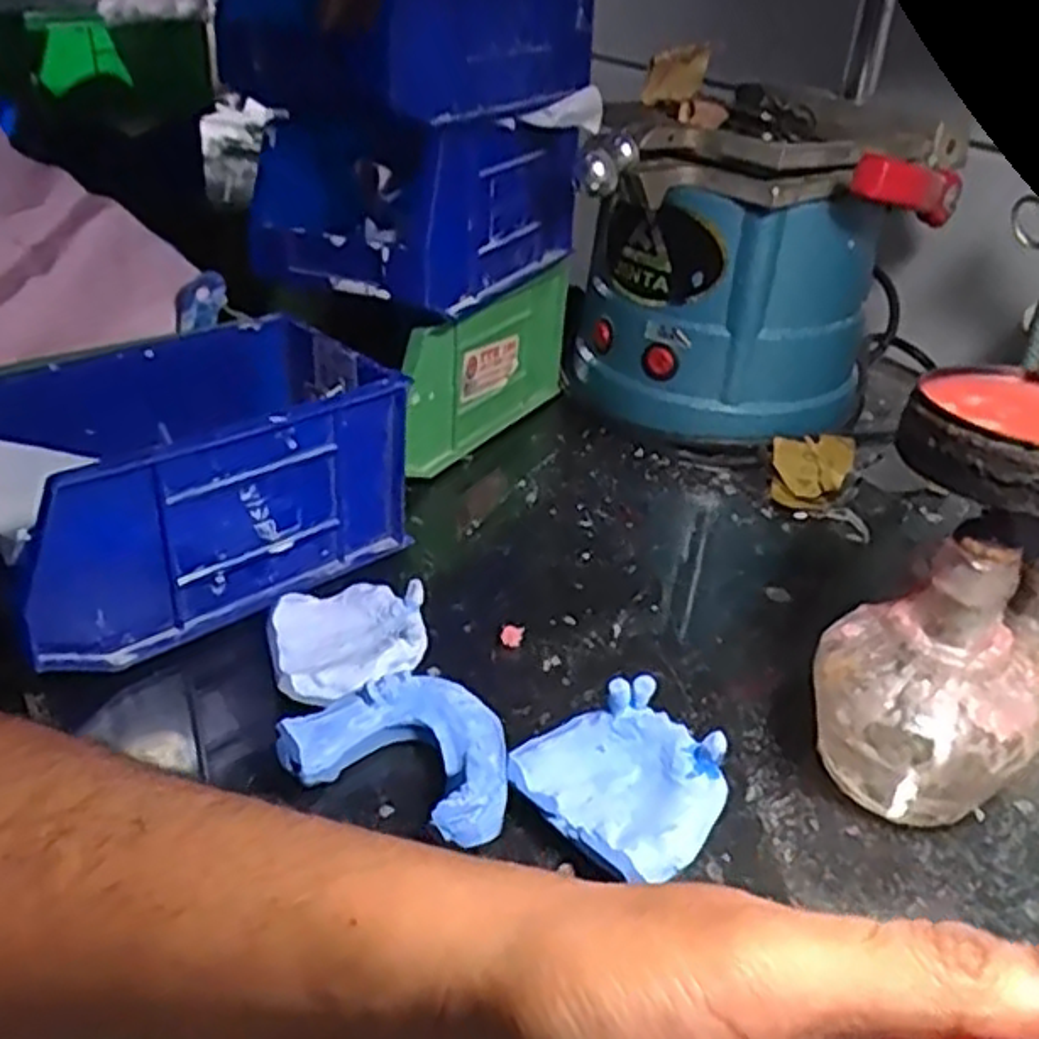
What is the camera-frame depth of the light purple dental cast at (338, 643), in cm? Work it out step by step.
Edges: (268, 642), (427, 642)
Real size across the view: about 6.2 cm
Size in the image = 427 - 268 = 159 px
Focal length: about 940 px
Depth = focal length * real size / size in the image = 940 * 6.2 / 159 = 36.7 cm
